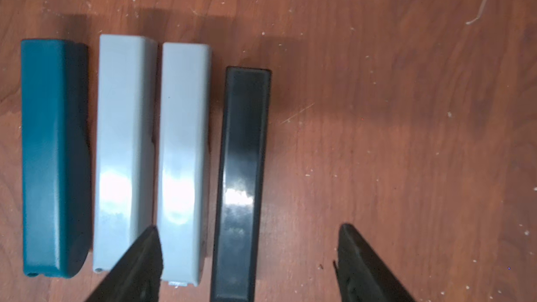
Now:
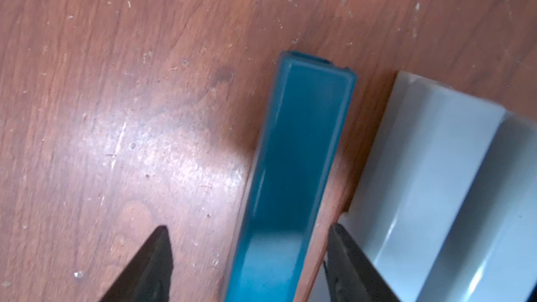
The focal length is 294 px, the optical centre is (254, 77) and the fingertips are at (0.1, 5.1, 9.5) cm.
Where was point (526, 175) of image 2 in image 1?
[163, 71]
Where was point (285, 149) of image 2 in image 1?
[33, 92]
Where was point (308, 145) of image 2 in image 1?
[45, 86]
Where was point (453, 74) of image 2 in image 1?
[167, 33]
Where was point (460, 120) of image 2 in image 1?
[113, 48]
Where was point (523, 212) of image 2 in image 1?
[168, 94]
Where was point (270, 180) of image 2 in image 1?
[29, 114]
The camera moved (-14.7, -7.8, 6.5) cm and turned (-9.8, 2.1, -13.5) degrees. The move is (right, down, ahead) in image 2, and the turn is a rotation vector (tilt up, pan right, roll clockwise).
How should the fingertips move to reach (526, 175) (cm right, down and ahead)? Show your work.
Same point in image 1: (163, 71)
Lens distortion: small
Corrected for the turn = (163, 71) rotated by (9.8, -2.1, 13.5) degrees = (159, -3)
Disparity in x = 159 - 526 = -367 px
Pixels from centre = 159 - 254 = -95 px
Depth = (focal length * move right - pixels from centre * move ahead) / disparity = (294 * (-14.7) - (-95) * 6.5) / (-367) = (-4321.8 - (-617.5)) / (-367) = -3704.3 / (-367) = 10.1 cm
Right of the camera ≈ 9.4 cm
Down from the camera ≈ 3.2 cm
From the fingertips = (right, down, depth) - fingertips = (9.4, 3.2, 10.1) - (0.1, 5.1, 9.5) = (9.3, -1.9, 0.6) cm
Between the fingers? no
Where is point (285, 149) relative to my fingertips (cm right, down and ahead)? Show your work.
Same point in image 1: (33, 92)
Lens distortion: small
Corrected for the turn = (33, 92) rotated by (9.8, -2.1, 13.5) degrees = (19, -15)
Disparity in x = 19 - 285 = -266 px
Pixels from centre = 19 - 254 = -235 px
Depth = (focal length * move right - pixels from centre * move ahead) / disparity = (294 * (-14.7) - (-235) * 6.5) / (-266) = (-4321.8 - (-1527.5)) / (-266) = -2794.3 / (-266) = 10.5 cm
Right of the camera ≈ 1.1 cm
Down from the camera ≈ 2.4 cm
From the fingertips = (right, down, depth) - fingertips = (1.1, 2.4, 10.5) - (0.1, 5.1, 9.5) = (1.0, -2.7, 1.0) cm
Between the fingers? no
